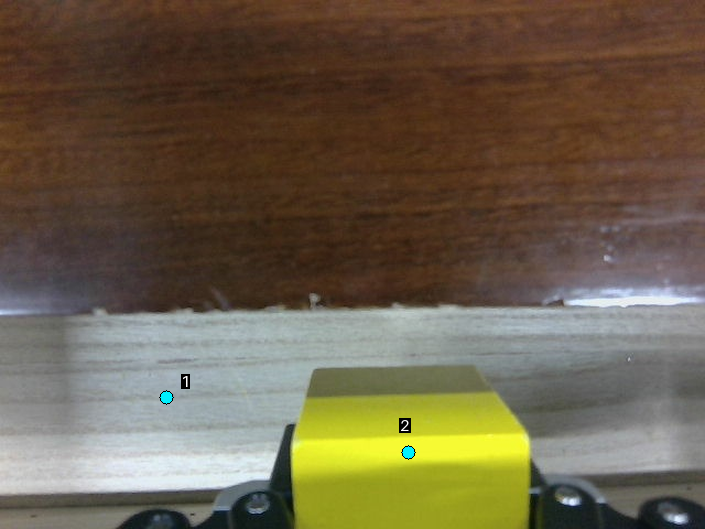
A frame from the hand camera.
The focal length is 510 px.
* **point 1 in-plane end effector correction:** 88 mm to the left, then 0 mm up
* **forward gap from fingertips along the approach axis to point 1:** 43 mm
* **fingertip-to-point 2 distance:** 50 mm
